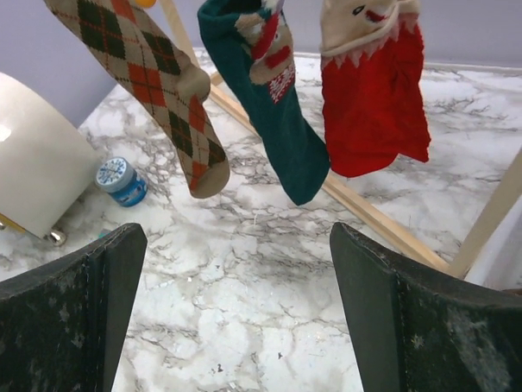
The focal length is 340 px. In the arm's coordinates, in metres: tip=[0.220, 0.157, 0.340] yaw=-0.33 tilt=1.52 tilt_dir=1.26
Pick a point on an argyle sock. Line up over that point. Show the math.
Argyle sock: at (122, 37)
Going straight down, the gripper lands at: (313, 364)
Offset right in the picture ≈ -0.096 m
Offset up in the picture ≈ 0.186 m
Picture right, in the arm's axes = (cos(yaw), sin(yaw)) = (cos(-0.33), sin(-0.33)) = (0.946, -0.324)
Picture up, in the arm's axes = (-sin(yaw), cos(yaw)) = (0.324, 0.946)
Move = offset right × picture right + offset up × picture up = -0.096 × (0.946, -0.324) + 0.186 × (0.324, 0.946) = (-0.031, 0.207) m
Goal = tip + move = (0.220, 0.157) + (-0.031, 0.207) = (0.189, 0.364) m
Distance to move = √((-0.031)² + 0.207²) = 0.209 m
Lined up before moving (within 0.02 m)? 0.209 ≥ 0.02, so no
